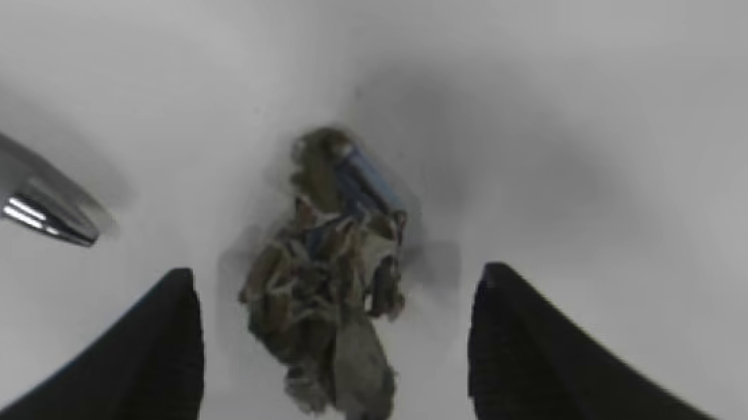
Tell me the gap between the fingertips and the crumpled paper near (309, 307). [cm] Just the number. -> 1.3
